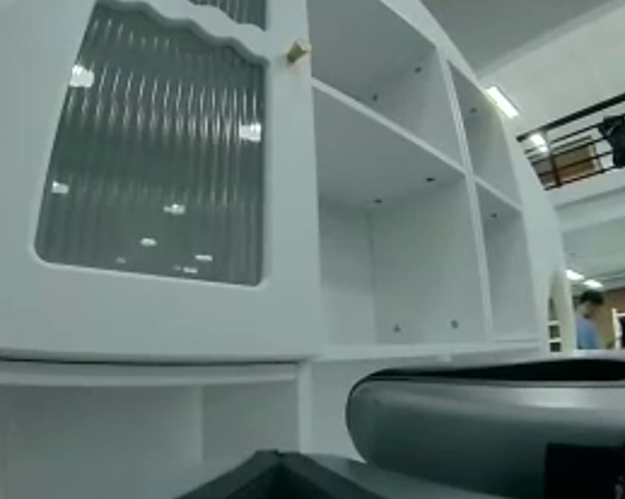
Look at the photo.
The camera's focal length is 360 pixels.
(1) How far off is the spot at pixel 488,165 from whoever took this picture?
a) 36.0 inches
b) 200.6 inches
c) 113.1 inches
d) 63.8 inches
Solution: a
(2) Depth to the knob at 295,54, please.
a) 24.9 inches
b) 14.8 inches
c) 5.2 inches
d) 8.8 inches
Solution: b
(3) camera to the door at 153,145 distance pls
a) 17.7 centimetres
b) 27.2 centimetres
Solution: b
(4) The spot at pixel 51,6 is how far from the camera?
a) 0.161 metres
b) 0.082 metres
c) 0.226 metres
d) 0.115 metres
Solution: c
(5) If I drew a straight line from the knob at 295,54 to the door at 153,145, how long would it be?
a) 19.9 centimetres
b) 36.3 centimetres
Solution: a
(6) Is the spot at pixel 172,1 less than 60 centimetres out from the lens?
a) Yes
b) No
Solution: a
